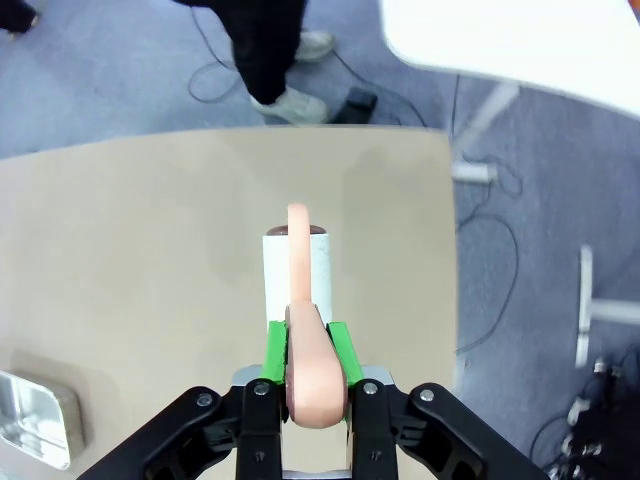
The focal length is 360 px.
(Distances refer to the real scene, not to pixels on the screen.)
How far is the spot at pixel (425, 153) to the spot at pixel (83, 207)? ~0.47 meters.
Is the spot at pixel (483, 151) nearer than 0.68 meters to the camera or not? No.
Distance from camera: which is greater, the spot at pixel (83, 207) or the spot at pixel (117, 30)? The spot at pixel (117, 30).
What's the distance from my viewpoint to the spot at pixel (215, 352)? ~0.41 meters.
How far is the spot at pixel (568, 182) from me, looking through this camera? ~1.26 meters.
